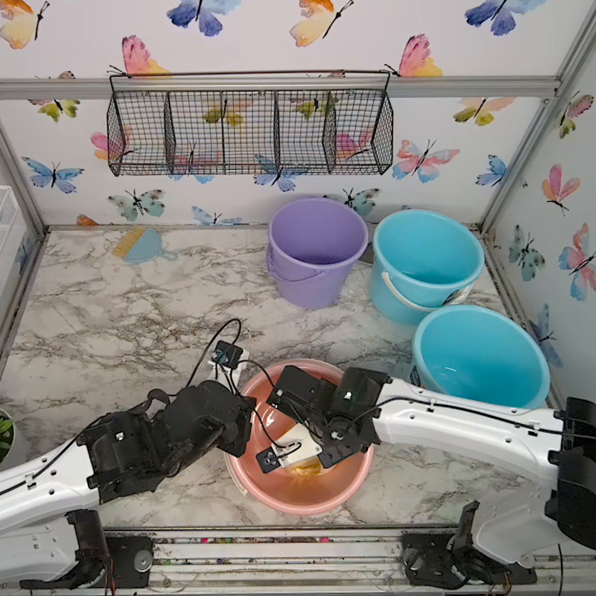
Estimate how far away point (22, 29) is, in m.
0.883
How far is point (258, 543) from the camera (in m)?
0.782
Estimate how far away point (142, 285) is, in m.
1.115
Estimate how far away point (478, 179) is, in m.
1.163
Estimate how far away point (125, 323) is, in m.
1.051
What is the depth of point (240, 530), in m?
0.798
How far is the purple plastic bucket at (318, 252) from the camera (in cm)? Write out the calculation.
Edges: (314, 309), (321, 196)
Physical size ≈ 25.7 cm
Size in pixels = sqrt((321 - 314)^2 + (309 - 196)^2) = 113 px
Focal length ≈ 470 px
Depth = focal length * physical size / size in pixels = 470 * 25.7 / 113 = 106.9 cm
